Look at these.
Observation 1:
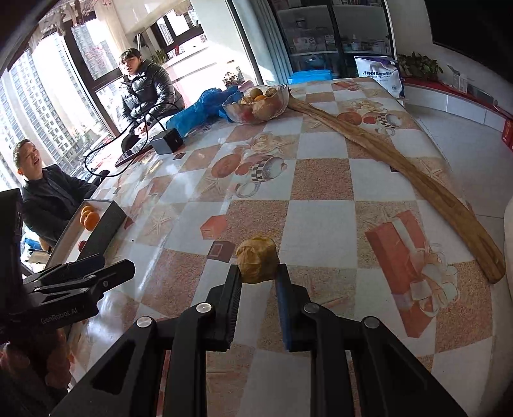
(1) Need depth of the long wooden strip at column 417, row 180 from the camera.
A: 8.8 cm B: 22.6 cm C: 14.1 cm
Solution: C: 14.1 cm
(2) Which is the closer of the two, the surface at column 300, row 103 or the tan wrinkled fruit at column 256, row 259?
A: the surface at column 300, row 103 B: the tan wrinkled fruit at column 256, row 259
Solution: B: the tan wrinkled fruit at column 256, row 259
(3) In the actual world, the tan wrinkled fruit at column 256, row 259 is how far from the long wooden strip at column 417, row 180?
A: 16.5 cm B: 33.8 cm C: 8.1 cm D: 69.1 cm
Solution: A: 16.5 cm
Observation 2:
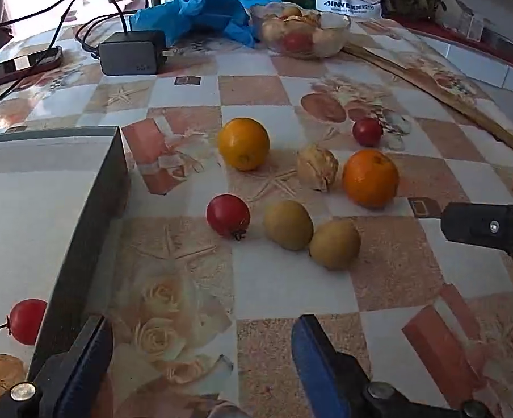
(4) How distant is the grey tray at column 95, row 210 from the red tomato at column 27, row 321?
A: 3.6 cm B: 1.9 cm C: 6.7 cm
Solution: C: 6.7 cm
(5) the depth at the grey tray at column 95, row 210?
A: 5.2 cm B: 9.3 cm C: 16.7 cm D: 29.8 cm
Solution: C: 16.7 cm
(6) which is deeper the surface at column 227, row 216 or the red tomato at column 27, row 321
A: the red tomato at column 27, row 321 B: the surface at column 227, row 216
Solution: B: the surface at column 227, row 216
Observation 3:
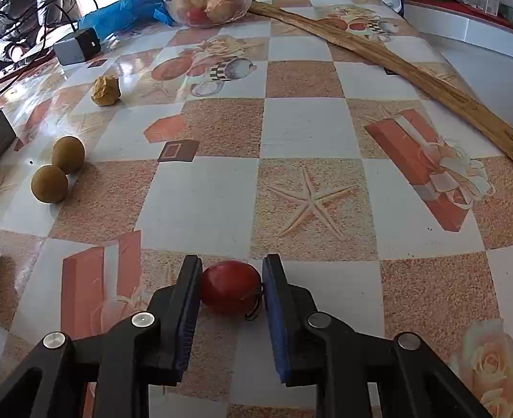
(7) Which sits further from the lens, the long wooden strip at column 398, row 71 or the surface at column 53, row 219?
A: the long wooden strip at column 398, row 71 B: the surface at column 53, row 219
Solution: A: the long wooden strip at column 398, row 71
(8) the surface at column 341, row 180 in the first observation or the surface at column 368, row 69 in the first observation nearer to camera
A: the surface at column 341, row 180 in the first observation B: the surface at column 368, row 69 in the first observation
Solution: A: the surface at column 341, row 180 in the first observation
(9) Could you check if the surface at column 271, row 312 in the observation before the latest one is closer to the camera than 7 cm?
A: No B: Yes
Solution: A: No
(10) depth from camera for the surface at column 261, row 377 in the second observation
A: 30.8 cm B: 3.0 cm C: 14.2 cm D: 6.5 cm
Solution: C: 14.2 cm
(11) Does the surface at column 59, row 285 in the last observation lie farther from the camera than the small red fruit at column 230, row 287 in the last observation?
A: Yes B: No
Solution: A: Yes
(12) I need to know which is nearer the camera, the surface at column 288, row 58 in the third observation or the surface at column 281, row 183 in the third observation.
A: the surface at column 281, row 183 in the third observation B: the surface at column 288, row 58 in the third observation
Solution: A: the surface at column 281, row 183 in the third observation
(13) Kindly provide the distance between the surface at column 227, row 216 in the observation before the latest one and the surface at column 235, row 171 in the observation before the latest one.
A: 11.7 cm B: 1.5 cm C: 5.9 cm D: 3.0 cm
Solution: C: 5.9 cm
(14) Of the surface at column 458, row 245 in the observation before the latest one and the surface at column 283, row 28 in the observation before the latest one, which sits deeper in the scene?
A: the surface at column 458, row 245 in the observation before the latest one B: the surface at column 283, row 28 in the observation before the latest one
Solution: B: the surface at column 283, row 28 in the observation before the latest one
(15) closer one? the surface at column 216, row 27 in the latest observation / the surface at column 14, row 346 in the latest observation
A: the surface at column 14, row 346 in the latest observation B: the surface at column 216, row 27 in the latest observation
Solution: A: the surface at column 14, row 346 in the latest observation
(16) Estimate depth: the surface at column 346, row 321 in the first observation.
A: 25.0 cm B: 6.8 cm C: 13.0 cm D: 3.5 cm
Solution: B: 6.8 cm
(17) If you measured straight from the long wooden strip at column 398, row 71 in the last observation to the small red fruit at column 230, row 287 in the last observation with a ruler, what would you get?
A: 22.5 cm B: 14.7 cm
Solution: A: 22.5 cm
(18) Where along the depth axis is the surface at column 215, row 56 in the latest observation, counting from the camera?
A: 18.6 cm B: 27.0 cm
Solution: B: 27.0 cm
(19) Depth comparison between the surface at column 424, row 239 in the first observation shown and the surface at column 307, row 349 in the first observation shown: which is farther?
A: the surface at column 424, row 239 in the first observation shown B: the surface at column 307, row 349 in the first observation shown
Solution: A: the surface at column 424, row 239 in the first observation shown
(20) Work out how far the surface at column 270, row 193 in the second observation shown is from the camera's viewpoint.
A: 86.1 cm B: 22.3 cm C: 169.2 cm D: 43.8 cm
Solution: B: 22.3 cm
